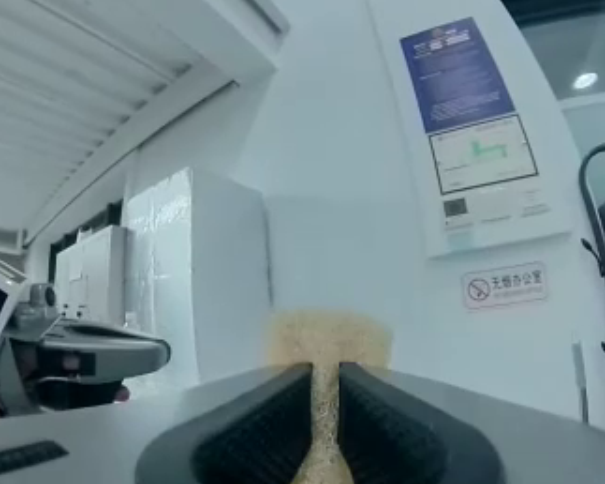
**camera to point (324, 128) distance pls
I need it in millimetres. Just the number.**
1081

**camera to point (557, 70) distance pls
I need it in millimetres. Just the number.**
848

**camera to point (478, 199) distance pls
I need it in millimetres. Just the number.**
724

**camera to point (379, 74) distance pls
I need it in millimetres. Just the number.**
980

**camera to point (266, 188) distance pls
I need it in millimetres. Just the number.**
1203

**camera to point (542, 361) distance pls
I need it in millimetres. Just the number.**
603

